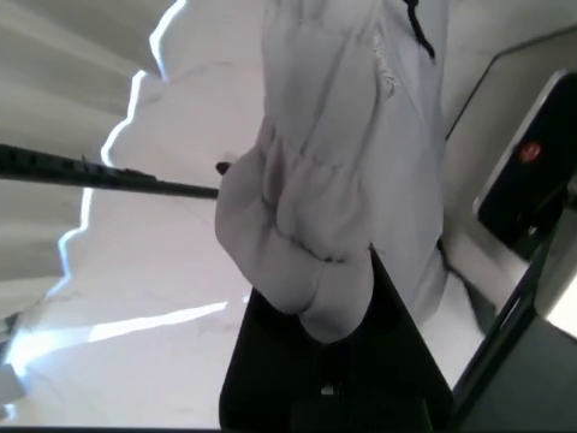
Q: I want to know how far point (148, 339) is from point (498, 21). [feet]
A: 4.3
Q: Point (498, 21) or point (66, 132), farther from camera?
A: point (66, 132)
Q: what depth is point (21, 373) at
[feet]
A: 4.9
